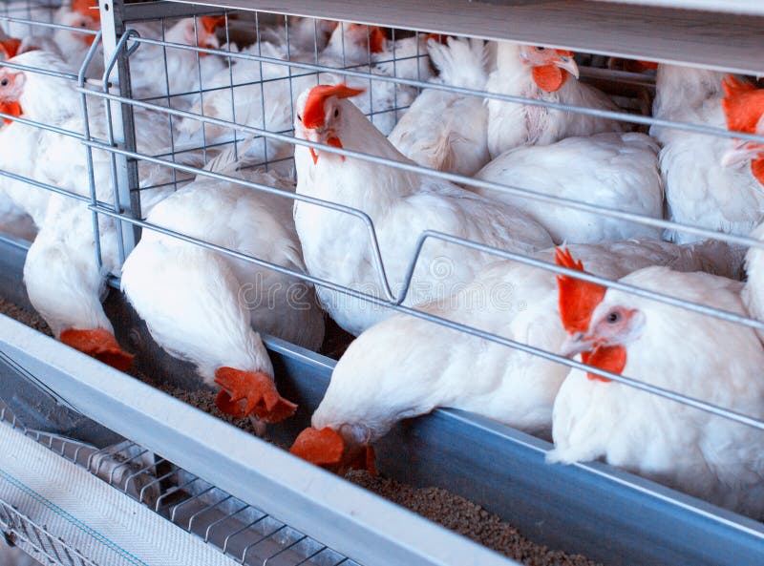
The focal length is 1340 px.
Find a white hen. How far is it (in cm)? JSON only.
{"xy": [472, 362], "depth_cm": 101.1}
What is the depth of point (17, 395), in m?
1.151
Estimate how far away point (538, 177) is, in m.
1.268
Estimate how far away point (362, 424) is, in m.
1.027
